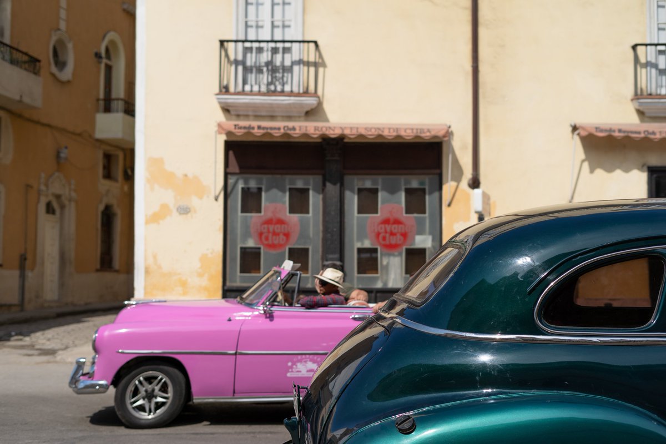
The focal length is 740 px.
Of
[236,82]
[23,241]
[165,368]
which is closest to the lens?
[165,368]

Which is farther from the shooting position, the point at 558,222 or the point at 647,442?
the point at 558,222

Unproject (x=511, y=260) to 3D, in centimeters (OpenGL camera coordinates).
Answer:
(65, -14, -271)

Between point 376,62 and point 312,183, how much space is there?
245cm

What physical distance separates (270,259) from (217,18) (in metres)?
4.43

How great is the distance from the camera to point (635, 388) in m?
2.49

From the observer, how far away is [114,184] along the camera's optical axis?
82.8 feet

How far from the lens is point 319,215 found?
13.3 m

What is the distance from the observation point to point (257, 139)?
1317 centimetres

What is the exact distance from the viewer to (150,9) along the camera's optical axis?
13.3 metres

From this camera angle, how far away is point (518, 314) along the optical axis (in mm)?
2619

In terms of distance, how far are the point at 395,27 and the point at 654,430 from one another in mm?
11690

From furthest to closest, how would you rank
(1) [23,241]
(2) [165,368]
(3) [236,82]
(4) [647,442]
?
(1) [23,241]
(3) [236,82]
(2) [165,368]
(4) [647,442]

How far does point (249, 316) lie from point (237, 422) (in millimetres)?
1057

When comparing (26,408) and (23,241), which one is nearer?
(26,408)

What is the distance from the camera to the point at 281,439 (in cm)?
626

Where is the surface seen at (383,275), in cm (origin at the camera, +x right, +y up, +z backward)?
(90, -95, -1322)

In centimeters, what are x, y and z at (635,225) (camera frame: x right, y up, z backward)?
(110, -1, -270)

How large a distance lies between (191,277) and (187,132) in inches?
101

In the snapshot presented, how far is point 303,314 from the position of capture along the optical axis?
22.1 ft

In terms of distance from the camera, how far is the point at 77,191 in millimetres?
23047

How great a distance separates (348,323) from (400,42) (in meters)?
7.87

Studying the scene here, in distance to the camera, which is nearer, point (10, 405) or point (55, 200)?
point (10, 405)
